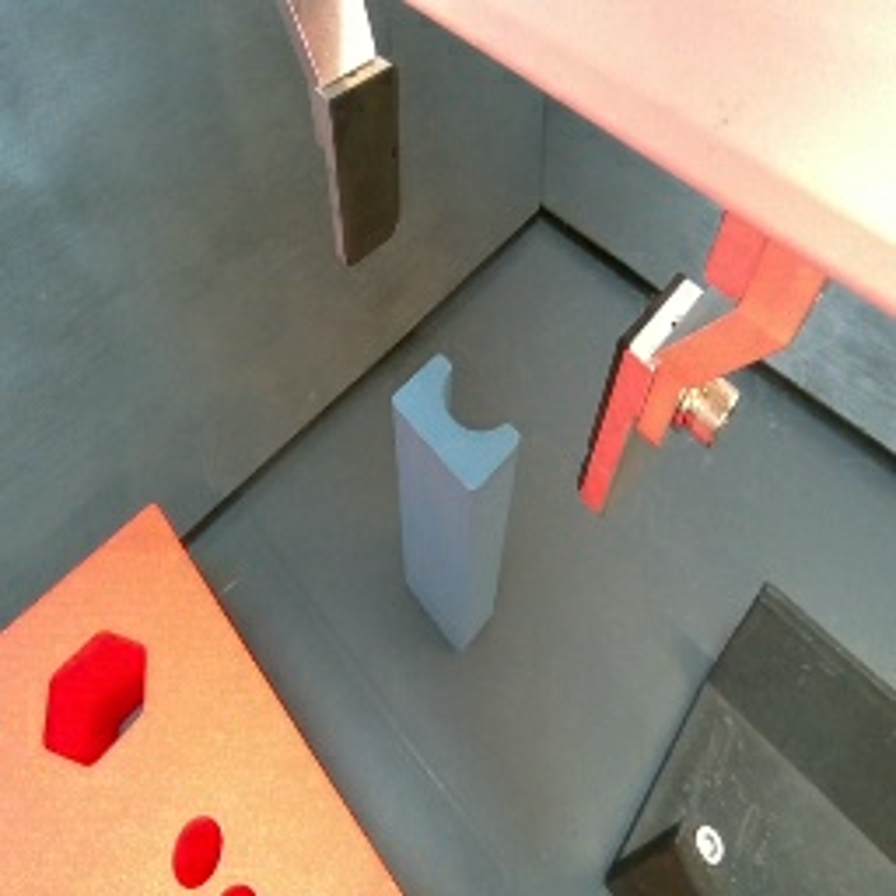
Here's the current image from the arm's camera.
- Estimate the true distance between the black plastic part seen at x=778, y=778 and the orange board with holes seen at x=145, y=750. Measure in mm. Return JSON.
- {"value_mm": 235}
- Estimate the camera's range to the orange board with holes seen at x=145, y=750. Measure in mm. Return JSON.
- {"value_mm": 179}
